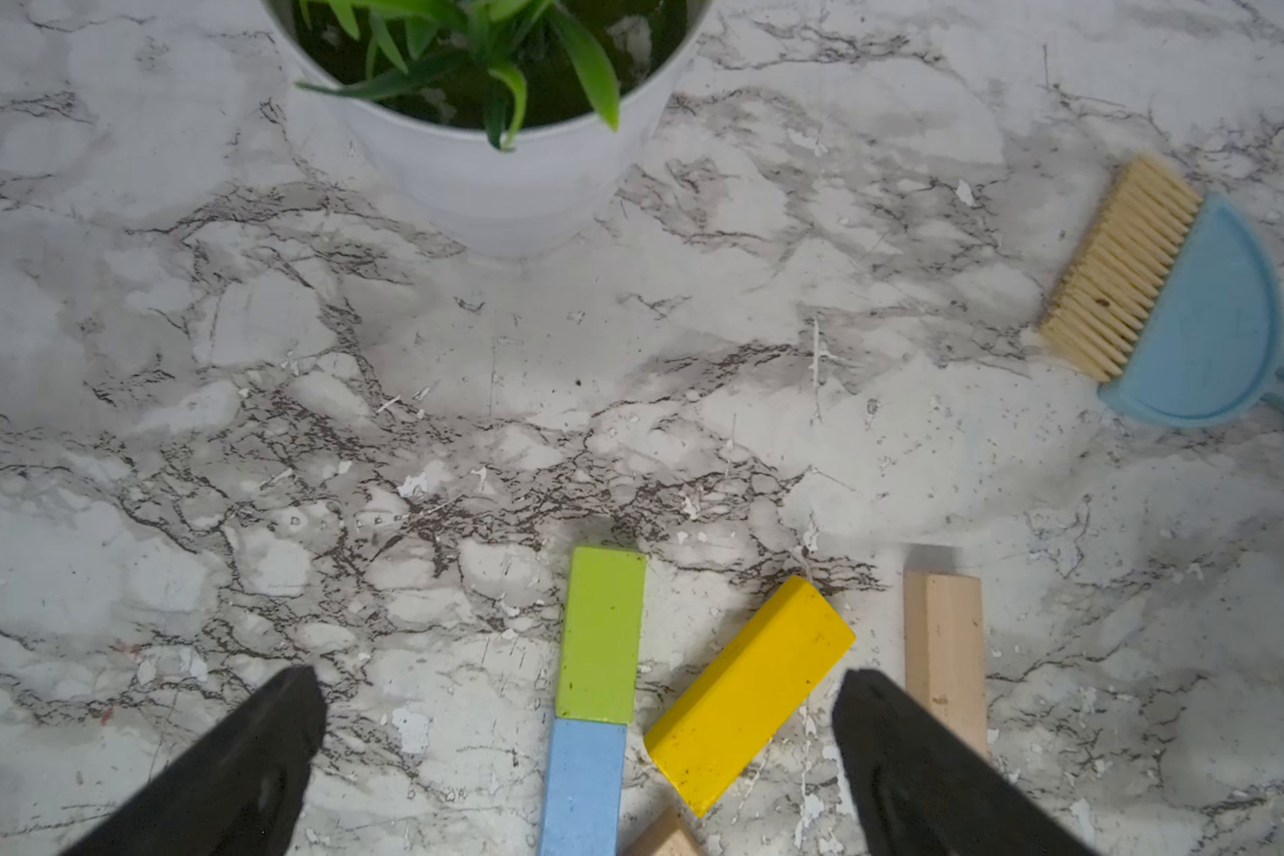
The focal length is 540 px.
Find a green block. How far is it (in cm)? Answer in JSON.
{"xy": [600, 645], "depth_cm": 21.1}
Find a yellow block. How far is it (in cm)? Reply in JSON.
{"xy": [722, 721], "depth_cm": 21.0}
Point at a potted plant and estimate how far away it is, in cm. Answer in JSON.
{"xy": [494, 11], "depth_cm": 9.7}
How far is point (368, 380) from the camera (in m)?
0.234
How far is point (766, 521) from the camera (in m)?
0.239
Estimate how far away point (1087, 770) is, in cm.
23.3
